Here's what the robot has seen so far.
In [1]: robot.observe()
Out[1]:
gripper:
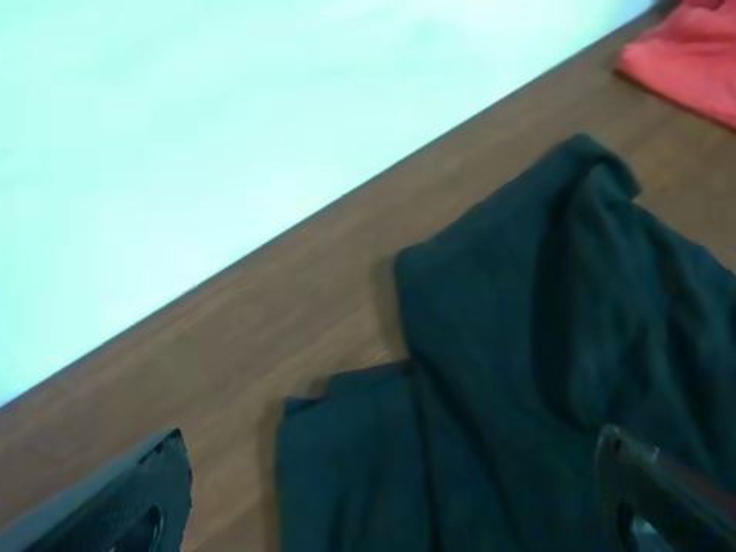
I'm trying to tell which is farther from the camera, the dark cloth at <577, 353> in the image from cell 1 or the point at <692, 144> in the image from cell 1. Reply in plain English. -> Of the dark cloth at <577, 353> in the image from cell 1 and the point at <692, 144> in the image from cell 1, the camera is farther from the point at <692, 144> in the image from cell 1.
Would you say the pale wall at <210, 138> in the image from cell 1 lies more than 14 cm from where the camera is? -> yep
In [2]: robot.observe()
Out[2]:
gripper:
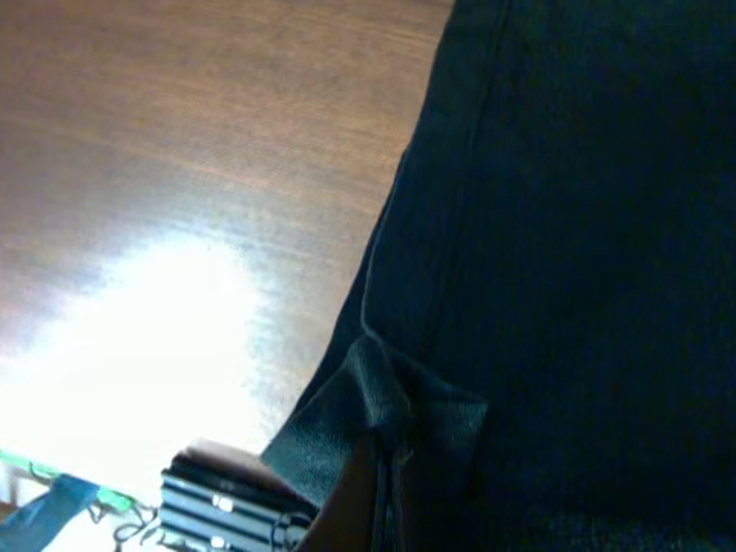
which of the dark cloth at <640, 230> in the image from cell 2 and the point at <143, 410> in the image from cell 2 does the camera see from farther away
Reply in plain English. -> Of the dark cloth at <640, 230> in the image from cell 2 and the point at <143, 410> in the image from cell 2, the one farther from the camera is the point at <143, 410> in the image from cell 2.
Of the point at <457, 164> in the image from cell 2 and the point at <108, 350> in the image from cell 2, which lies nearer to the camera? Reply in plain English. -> Comparing the point at <457, 164> in the image from cell 2 and the point at <108, 350> in the image from cell 2, the smaller distance from the camera belongs to the point at <457, 164> in the image from cell 2.
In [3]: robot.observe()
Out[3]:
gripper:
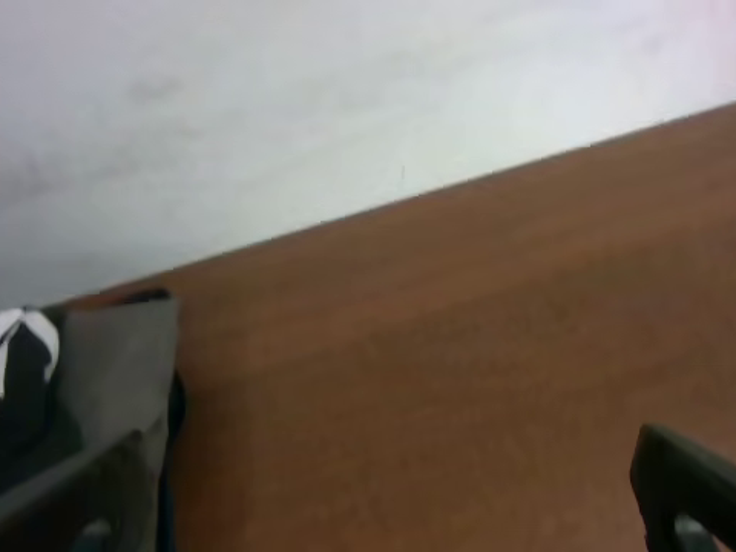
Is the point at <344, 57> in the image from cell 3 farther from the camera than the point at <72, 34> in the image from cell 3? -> yep
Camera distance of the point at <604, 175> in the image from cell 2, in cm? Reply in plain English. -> The point at <604, 175> in the image from cell 2 appears at a camera distance of 20.4 cm.
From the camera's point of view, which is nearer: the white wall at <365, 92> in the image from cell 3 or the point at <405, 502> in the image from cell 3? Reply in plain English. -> Looking at the white wall at <365, 92> in the image from cell 3 and the point at <405, 502> in the image from cell 3, what sits nearer the lens is the point at <405, 502> in the image from cell 3.
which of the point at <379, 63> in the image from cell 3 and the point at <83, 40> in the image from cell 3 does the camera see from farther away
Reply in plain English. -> Ranking the point at <379, 63> in the image from cell 3 and the point at <83, 40> in the image from cell 3 by depth, the farther comes out as the point at <379, 63> in the image from cell 3.
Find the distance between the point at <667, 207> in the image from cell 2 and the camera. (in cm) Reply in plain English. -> Measured from the camera, the point at <667, 207> in the image from cell 2 is 20.0 cm away.
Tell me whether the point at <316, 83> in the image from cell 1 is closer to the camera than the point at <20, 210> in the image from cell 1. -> nope
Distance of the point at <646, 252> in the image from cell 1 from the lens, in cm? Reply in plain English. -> The point at <646, 252> in the image from cell 1 appears at a camera distance of 31.0 cm.
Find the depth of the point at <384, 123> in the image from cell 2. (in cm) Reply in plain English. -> From where the picture was taken, the point at <384, 123> in the image from cell 2 is about 26.0 cm away.
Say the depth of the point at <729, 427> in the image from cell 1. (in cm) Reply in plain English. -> From the lens, the point at <729, 427> in the image from cell 1 is about 25.1 cm away.
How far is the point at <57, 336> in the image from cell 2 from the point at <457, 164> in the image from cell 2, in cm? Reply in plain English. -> Straight-line distance, the point at <57, 336> in the image from cell 2 to the point at <457, 164> in the image from cell 2: 31.8 cm.
